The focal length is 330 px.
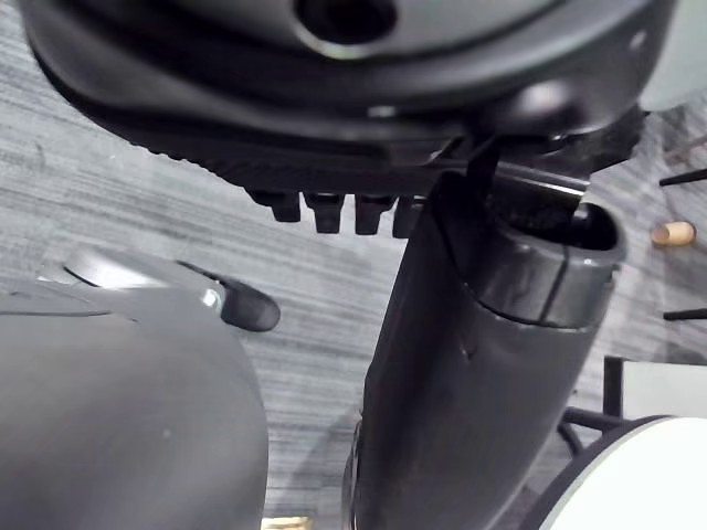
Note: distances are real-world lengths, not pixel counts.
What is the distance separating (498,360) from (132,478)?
0.159m

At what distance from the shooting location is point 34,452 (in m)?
0.115

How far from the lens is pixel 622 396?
2.954ft

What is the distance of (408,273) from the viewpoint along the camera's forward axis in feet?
0.209

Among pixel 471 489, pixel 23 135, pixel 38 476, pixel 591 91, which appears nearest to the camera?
pixel 591 91

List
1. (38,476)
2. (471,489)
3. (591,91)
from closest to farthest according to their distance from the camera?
1. (591,91)
2. (471,489)
3. (38,476)

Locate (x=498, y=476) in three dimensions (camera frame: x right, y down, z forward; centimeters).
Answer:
(2.6, 3.7, 6.3)

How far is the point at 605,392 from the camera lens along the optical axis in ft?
3.108

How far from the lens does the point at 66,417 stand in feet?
0.431

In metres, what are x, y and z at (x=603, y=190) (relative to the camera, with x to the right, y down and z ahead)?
(0.767, -0.302, 1.050)

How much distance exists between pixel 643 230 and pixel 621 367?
0.528 m

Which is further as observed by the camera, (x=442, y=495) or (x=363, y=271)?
(x=363, y=271)

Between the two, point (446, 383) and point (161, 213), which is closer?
point (446, 383)

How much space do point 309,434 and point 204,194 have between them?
1.583 feet

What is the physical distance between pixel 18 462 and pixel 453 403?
5.89 inches

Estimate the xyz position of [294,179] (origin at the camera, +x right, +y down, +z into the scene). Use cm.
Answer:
(-1.6, -2.4, 7.4)

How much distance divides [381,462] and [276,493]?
2.132 ft

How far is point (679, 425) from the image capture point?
0.457m

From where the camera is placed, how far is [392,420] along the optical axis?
0.227 ft

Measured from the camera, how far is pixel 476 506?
0.220 ft

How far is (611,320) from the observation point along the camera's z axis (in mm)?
1009

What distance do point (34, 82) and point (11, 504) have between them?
709 mm
